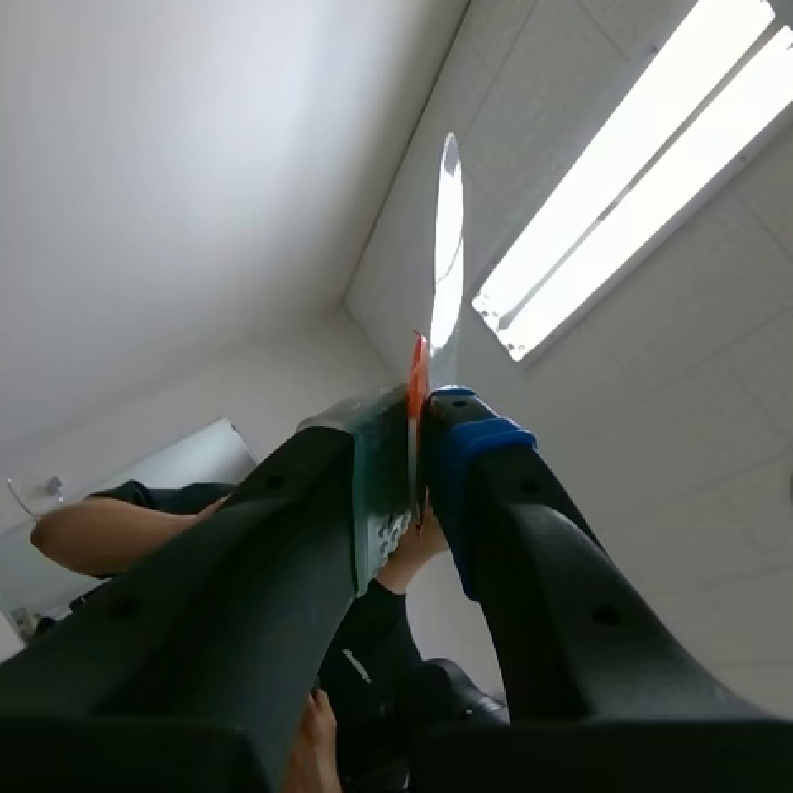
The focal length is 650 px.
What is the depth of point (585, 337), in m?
1.655
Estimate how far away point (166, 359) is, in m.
2.096
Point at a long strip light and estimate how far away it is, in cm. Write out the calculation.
Pixel: (656, 166)
Endpoints: (598, 136), (674, 214)
Size in pixels = sqrt((674 - 598)^2 + (214 - 136)^2) = 109 px
Actual size ≈ 21.9 cm
Distance from the camera = focal length * actual size / size in pixels = 650 * 21.9 / 109 = 130.6 cm
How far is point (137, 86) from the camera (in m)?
1.131
